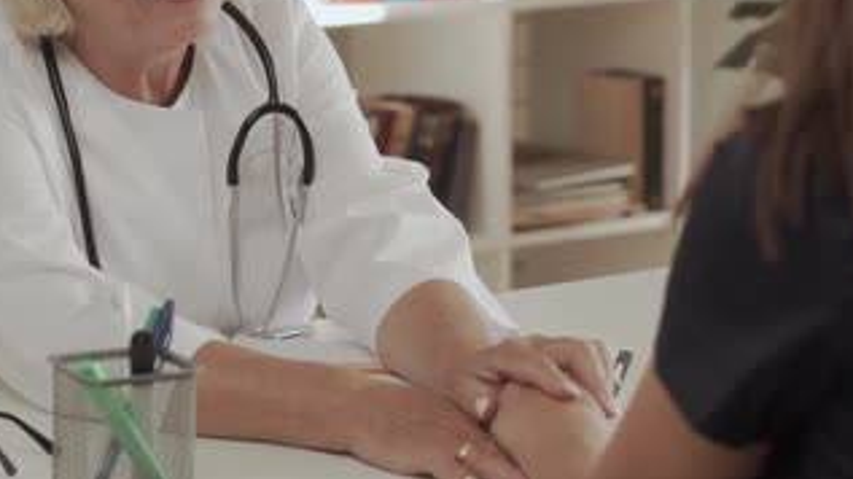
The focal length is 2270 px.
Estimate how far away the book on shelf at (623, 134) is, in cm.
385.7
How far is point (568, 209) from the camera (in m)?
3.766
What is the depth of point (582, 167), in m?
3.805
